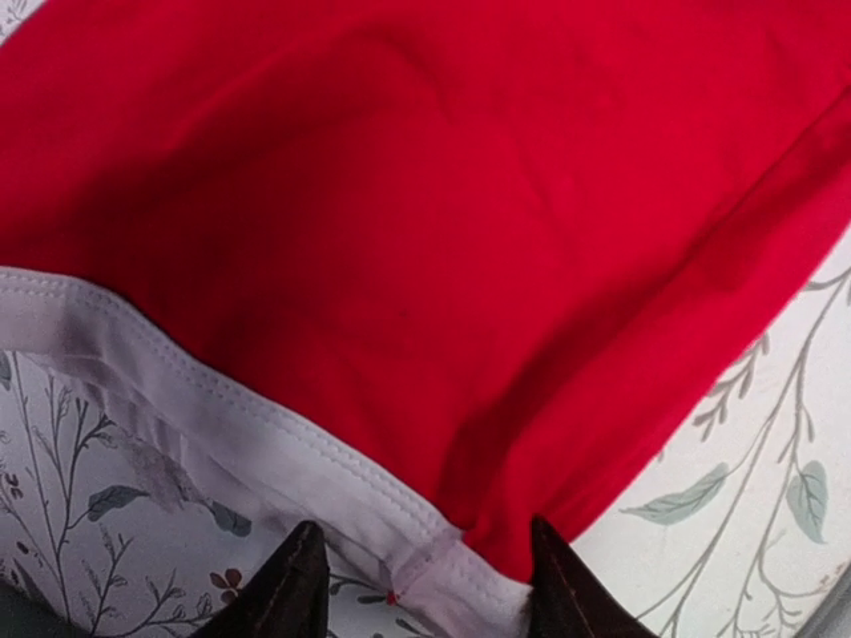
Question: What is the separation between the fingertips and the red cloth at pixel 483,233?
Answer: about 69 mm

